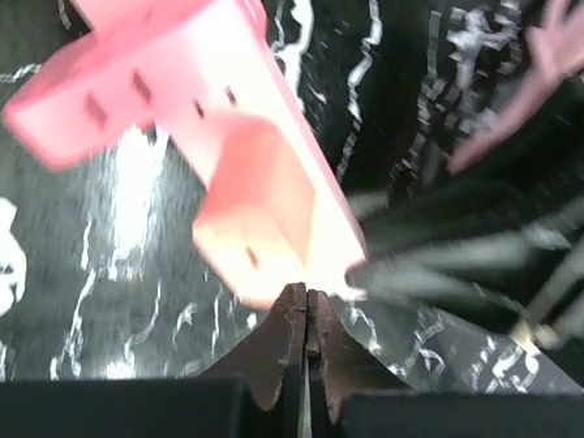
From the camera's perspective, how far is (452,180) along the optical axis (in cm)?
23.3

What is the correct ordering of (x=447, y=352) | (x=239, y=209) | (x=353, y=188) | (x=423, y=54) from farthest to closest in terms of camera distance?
(x=447, y=352) → (x=353, y=188) → (x=423, y=54) → (x=239, y=209)

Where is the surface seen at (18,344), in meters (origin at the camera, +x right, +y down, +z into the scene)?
(-0.123, 0.057, 0.232)

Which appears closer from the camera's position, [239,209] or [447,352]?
[239,209]

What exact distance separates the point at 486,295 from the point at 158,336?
0.537 ft

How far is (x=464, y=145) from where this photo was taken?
11.22 inches

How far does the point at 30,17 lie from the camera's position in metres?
0.178

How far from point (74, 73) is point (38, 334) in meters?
0.153

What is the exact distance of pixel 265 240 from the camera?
0.523 ft

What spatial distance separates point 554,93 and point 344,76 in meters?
0.091

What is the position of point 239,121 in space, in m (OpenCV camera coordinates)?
(-0.018, -0.034, 0.181)

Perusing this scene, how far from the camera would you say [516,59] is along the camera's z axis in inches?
10.93

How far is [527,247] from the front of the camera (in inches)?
7.83

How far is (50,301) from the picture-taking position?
229mm

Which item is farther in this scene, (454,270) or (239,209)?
(454,270)

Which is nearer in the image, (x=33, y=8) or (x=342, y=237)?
(x=33, y=8)

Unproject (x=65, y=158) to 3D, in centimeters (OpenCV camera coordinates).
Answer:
(-5.9, -1.6, 13.7)

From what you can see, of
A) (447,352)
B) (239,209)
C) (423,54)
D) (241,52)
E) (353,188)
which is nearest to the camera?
(241,52)

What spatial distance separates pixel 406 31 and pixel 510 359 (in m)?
0.320

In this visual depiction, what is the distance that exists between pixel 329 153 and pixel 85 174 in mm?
113

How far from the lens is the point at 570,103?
0.648 feet

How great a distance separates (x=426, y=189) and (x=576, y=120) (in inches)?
2.71

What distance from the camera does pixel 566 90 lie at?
20.2cm
